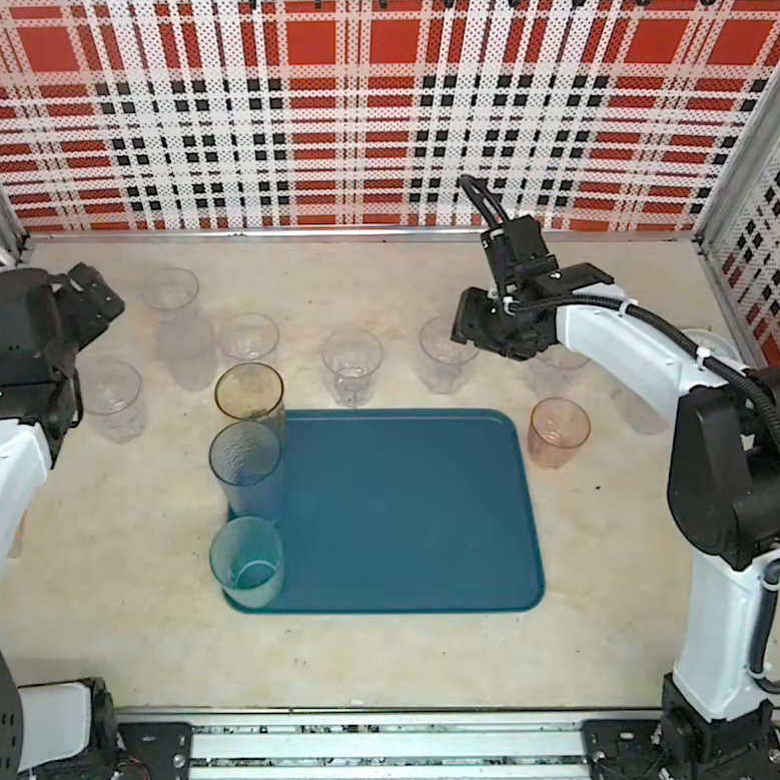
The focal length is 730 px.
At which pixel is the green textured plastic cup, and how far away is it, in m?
(247, 558), 0.871 m
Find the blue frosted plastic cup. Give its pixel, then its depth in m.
(246, 455), 0.893 m
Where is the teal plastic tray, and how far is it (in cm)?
(441, 515), 91.6 cm
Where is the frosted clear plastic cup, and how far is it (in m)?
(185, 340), 0.990 m
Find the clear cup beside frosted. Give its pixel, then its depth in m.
(242, 335), 1.069 m
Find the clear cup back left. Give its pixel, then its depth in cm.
(170, 290), 112.0 cm
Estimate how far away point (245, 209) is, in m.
1.268
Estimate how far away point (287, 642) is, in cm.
83.8
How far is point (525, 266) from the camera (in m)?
0.777
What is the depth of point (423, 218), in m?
1.273
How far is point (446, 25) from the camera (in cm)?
99.2
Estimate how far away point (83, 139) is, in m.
1.131
